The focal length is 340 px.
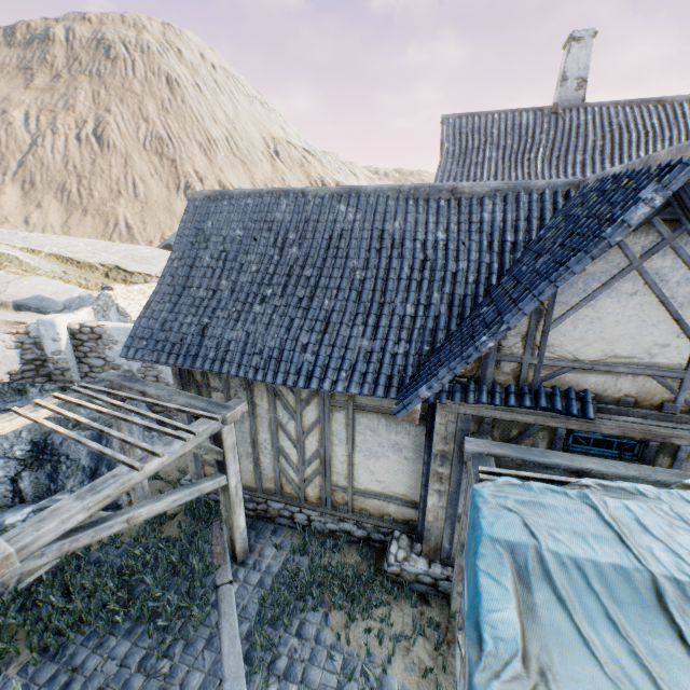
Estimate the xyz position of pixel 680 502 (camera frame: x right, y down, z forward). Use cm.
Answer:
(337, 159, 346)

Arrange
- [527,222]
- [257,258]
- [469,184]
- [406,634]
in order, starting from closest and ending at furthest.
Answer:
[406,634], [527,222], [469,184], [257,258]

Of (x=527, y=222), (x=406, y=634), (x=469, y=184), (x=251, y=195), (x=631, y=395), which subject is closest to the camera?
(x=631, y=395)

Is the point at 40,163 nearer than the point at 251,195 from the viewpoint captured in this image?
No

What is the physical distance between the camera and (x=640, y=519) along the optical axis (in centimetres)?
327

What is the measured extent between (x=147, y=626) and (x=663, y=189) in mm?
8113

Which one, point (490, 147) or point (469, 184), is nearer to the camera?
point (469, 184)

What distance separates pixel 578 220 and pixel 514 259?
51.2 inches

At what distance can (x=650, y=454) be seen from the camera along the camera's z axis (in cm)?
429

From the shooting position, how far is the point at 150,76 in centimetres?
6444

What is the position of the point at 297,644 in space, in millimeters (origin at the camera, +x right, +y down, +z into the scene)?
(-699, 4356, 5023)

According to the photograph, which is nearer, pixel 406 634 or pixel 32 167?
pixel 406 634

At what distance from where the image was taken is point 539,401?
15.0ft

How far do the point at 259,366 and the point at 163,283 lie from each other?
306 centimetres

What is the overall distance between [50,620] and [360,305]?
272 inches

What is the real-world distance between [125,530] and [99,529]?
3.80 m

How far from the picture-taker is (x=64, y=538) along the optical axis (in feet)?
11.7

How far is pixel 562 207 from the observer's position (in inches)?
216

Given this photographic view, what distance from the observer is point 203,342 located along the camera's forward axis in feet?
20.3

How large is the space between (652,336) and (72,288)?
17.9 metres

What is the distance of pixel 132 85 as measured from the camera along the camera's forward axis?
61.7 meters

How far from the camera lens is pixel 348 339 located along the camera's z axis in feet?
18.6

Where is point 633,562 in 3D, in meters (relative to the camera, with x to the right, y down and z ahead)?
(2.38, 1.79, 2.85)
